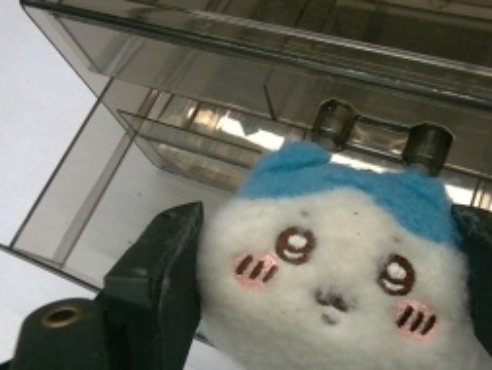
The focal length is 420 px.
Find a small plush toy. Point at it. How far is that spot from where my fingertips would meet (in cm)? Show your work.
Where the fingertips would meet: at (322, 230), depth ≈ 11.2 cm
Small plush toy: at (335, 289), depth ≈ 7.0 cm
Ahead = object depth − fingertip depth = 7.0 − 11.2 = -4.2 cm
Right of the fingertips ≈ -0.1 cm
Down from the fingertips ≈ 0.7 cm
Straight-line distance = √(ahead² + right² + down²) = √((-4.2)² + (-0.1)² + 0.7²) = 4.3 cm
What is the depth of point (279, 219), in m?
0.075
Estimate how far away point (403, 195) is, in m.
0.078
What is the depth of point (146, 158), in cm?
22.8
